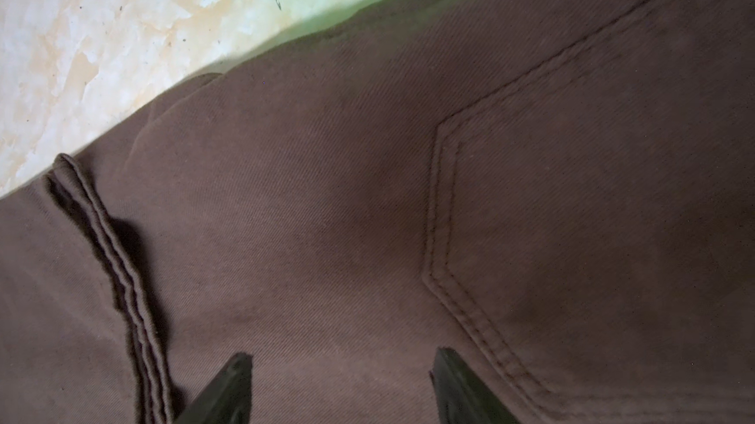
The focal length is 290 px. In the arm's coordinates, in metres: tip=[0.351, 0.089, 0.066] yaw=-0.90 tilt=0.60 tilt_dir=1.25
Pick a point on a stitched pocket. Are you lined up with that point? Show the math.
Stitched pocket: at (440, 224)
Going straight down, the gripper lands at: (374, 330)
Error right in the image ≈ 0.029 m
Error up in the image ≈ 0.047 m
Image right, in the arm's axes = (cos(yaw), sin(yaw)) = (cos(-0.90), sin(-0.90)) = (0.622, -0.783)
Image up, in the arm's axes = (-sin(yaw), cos(yaw)) = (0.783, 0.622)
Move = error right × image right + error up × image up = 0.029 × (0.622, -0.783) + 0.047 × (0.783, 0.622) = (0.055, 0.007) m
New position = tip + move = (0.351, 0.089) + (0.055, 0.007) = (0.406, 0.096) m
Length of the move = √(0.055² + 0.007²) = 0.055 m
Lined up (within 0.02 m)? 0.055 ≥ 0.02, so no
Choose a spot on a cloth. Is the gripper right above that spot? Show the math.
Cloth: at (304, 224)
Going straight down, the gripper lands at: (374, 330)
Error right in the image ≈ -0.032 m
Error up in the image ≈ 0.045 m
Image right, in the arm's axes = (cos(yaw), sin(yaw)) = (cos(-0.90), sin(-0.90)) = (0.622, -0.783)
Image up, in the arm's axes = (-sin(yaw), cos(yaw)) = (0.783, 0.622)
Move = error right × image right + error up × image up = -0.032 × (0.622, -0.783) + 0.045 × (0.783, 0.622) = (0.015, 0.053) m
New position = tip + move = (0.351, 0.089) + (0.015, 0.053) = (0.366, 0.142) m
Length of the move = √(0.015² + 0.053²) = 0.055 m
Lined up (within 0.02 m)? 0.055 ≥ 0.02, so no
